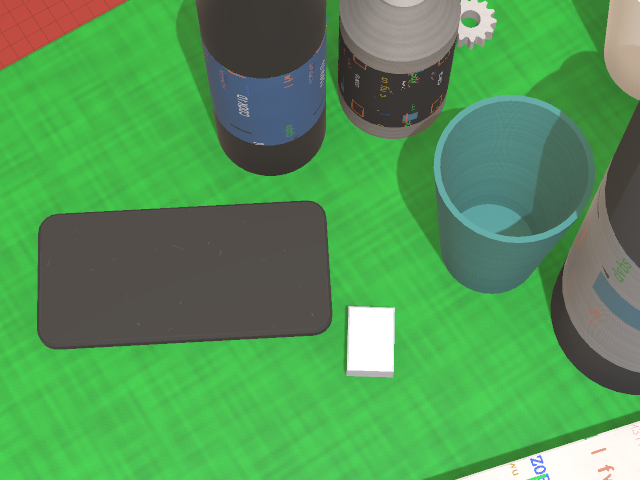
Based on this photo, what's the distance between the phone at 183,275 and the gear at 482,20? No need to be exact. 22 centimetres.
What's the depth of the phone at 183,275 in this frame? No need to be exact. 75 centimetres.
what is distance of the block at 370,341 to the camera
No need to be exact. 73 centimetres.
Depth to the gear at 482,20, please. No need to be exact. 80 centimetres.
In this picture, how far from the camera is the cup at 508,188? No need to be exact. 75 centimetres.
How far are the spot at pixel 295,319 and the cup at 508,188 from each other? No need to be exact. 13 centimetres.
